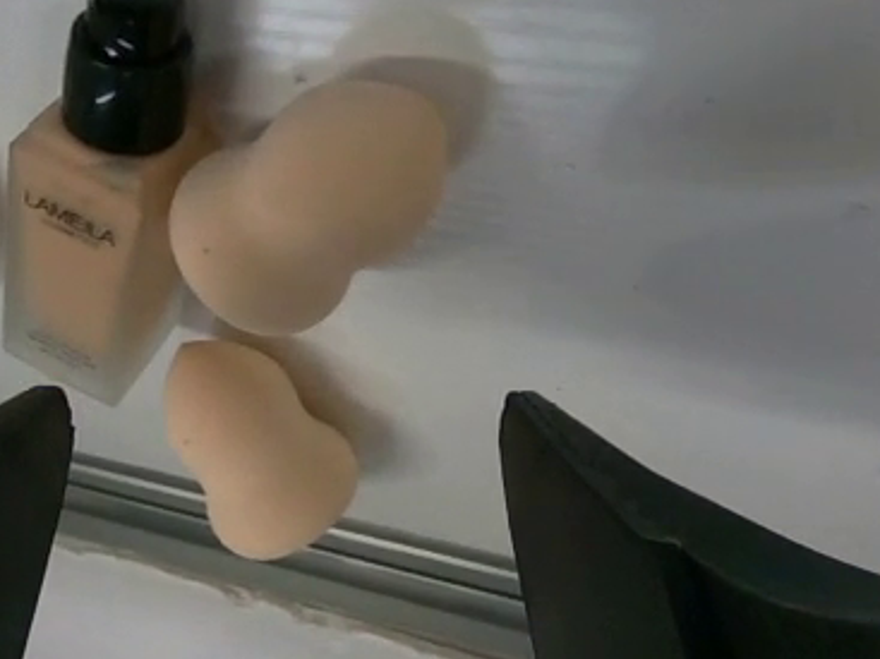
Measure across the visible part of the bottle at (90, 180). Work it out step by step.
Physical span ≈ 3.2 cm
Edges: (10, 165), (172, 197)
Apparent span = √((172 − 10)² + (197 − 165)²) = 165 px
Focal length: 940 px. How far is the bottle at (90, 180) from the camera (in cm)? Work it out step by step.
Distance = focal length × physical span / apparent span = 940 × 3.2 / 165 = 18.2 cm
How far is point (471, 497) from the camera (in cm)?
24.0
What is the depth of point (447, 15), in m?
0.161
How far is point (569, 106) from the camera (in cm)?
16.3
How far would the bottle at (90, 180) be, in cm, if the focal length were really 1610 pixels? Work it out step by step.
Distance = focal length × physical span / apparent span = 1610 × 3.2 / 165 = 31.2 cm
